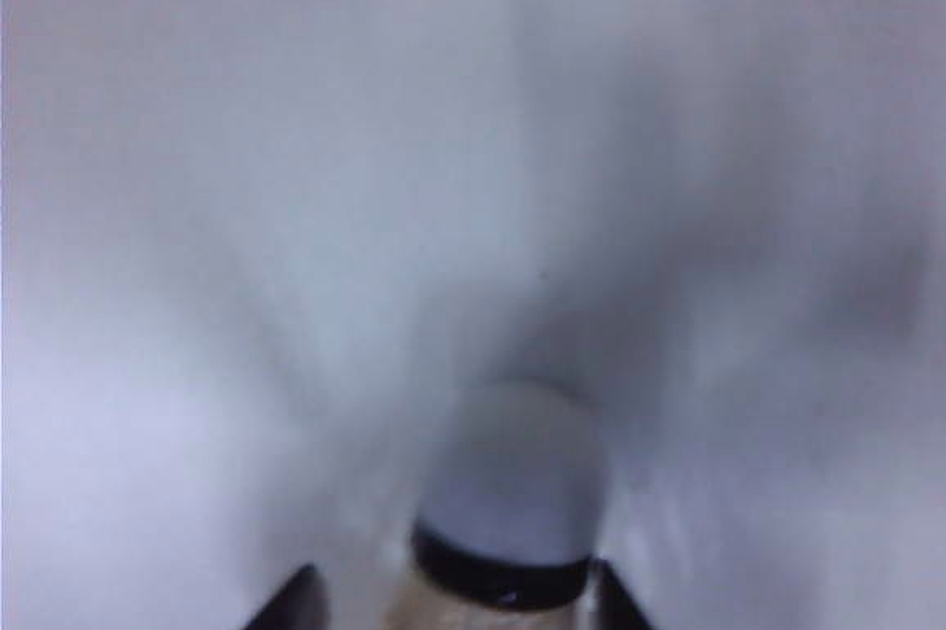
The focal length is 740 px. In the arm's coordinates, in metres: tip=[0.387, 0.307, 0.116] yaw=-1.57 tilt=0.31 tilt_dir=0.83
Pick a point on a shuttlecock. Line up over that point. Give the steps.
Shuttlecock: pixel (518, 480)
Going straight down, the gripper lands at: (503, 490)
Offset right in the image: about 0.002 m
Offset up in the image: about 0.002 m
Image right, in the arm's axes = (cos(yaw), sin(yaw)) = (cos(-1.57), sin(-1.57)) = (0.001, -1.000)
Image up, in the arm's axes = (-sin(yaw), cos(yaw)) = (1.000, 0.001)
Move = offset right * image right + offset up * image up = 0.002 * (0.001, -1.000) + 0.002 * (1.000, 0.001) = (0.002, -0.002) m
Target = tip + move = (0.387, 0.307) + (0.002, -0.002) = (0.389, 0.305) m
Distance to move = sqrt(0.002^2 + (-0.002)^2) = 0.003 m
Lined up to begin with (within 0.02 m)? 0.003 < 0.02, so yes
